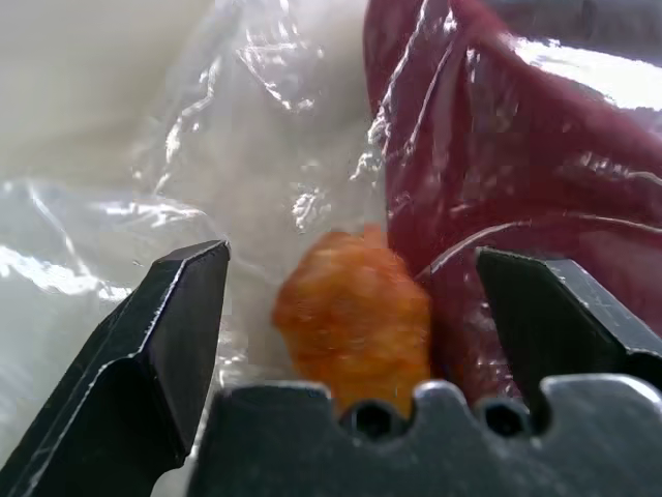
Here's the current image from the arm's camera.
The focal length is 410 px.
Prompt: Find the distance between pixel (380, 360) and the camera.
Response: approximately 9.8cm

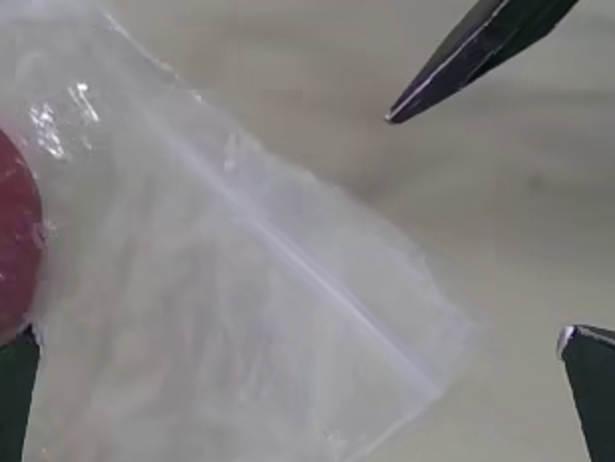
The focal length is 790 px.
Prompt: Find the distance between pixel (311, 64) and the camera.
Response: approximately 23.6cm

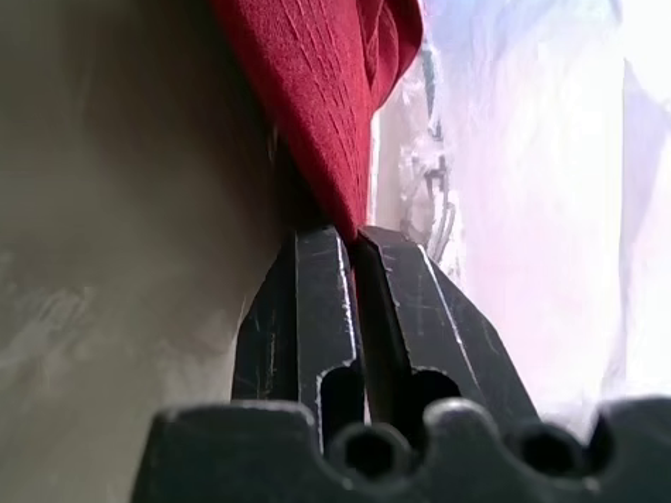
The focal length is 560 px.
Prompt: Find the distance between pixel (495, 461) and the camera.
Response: approximately 5.6cm

